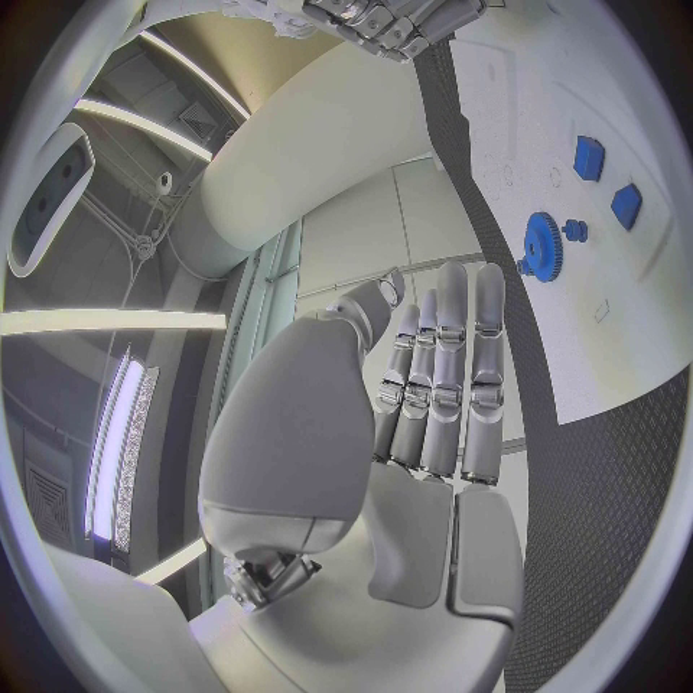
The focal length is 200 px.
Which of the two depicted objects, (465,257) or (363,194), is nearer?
(465,257)

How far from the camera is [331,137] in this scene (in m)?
0.930

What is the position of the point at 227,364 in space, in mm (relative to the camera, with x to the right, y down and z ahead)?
(-923, 98, 1293)

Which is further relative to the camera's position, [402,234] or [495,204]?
[402,234]

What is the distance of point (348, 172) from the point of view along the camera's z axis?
3.675 feet

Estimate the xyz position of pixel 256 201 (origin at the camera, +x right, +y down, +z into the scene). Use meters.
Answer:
(-0.695, -0.871, 1.191)

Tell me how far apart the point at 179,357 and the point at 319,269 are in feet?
4.430

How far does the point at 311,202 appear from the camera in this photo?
1275mm

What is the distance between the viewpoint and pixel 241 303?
4.721ft

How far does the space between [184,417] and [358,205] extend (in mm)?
1969

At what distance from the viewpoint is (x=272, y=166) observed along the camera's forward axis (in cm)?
102.8

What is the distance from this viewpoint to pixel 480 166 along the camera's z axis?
244 millimetres

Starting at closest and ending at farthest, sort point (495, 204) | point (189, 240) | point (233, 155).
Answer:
point (495, 204), point (233, 155), point (189, 240)

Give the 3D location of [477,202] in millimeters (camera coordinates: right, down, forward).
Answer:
(279, -256, 329)

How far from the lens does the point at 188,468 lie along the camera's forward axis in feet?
3.532

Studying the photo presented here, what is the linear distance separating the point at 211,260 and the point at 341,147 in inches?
54.98

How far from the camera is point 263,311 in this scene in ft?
4.982

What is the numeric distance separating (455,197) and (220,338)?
195.1cm

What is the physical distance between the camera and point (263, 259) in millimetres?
1597

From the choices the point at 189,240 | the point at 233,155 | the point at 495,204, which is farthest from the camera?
the point at 189,240

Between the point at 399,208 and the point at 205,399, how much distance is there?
6.005 feet

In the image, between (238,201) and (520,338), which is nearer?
(520,338)

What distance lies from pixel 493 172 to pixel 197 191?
1795mm
